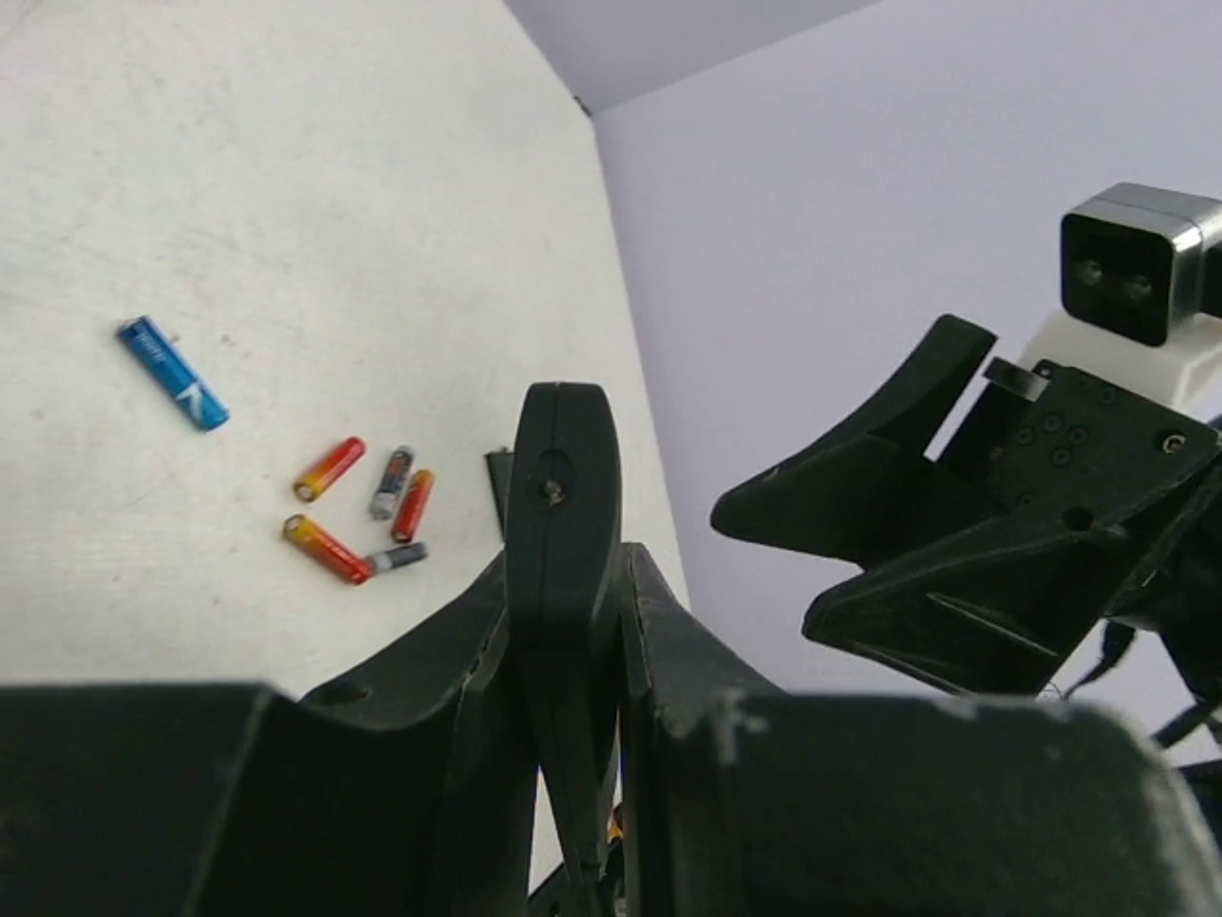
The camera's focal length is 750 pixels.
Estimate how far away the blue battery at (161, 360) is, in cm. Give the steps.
True span ≈ 4.3 cm
Endpoints: (129, 322), (217, 425)
Span in the image = sqrt((217 - 129)^2 + (425 - 322)^2) = 135 px
Distance = focal length * true span / span in the image = 750 * 4.3 / 135 = 23.9 cm
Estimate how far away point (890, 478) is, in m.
0.272
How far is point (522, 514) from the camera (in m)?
0.087
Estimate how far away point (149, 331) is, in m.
0.246
